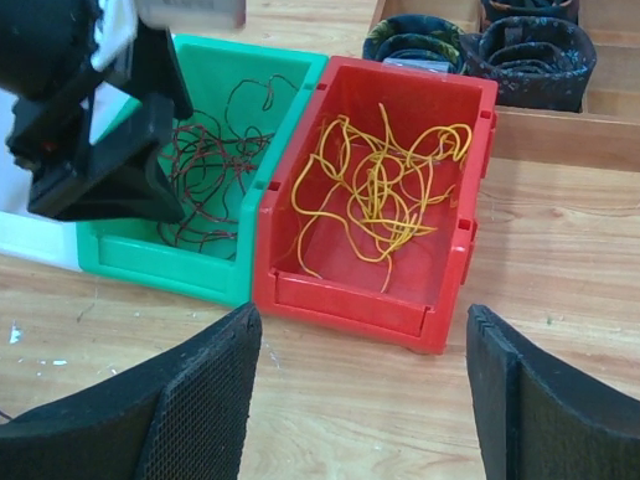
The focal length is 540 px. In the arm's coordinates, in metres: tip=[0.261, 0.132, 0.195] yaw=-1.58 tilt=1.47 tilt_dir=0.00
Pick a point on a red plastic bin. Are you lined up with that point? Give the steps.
Red plastic bin: pixel (403, 316)
Going straight down, the gripper lands at: (388, 470)
Error right in the image ≈ 0.010 m
Error up in the image ≈ 0.075 m
Image right, in the arm's axes = (cos(yaw), sin(yaw)) = (cos(-1.58), sin(-1.58)) = (-0.009, -1.000)
Image up, in the arm's axes = (-sin(yaw), cos(yaw)) = (1.000, -0.009)
Move = error right × image right + error up × image up = 0.010 × (-0.009, -1.000) + 0.075 × (1.000, -0.009) = (0.075, -0.011) m
New position = tip + move = (0.261, 0.132) + (0.075, -0.011) = (0.336, 0.121) m
Distance to move = √(0.075² + (-0.011)²) = 0.076 m
Lined up (within 0.02 m)? 0.076 ≥ 0.02, so no
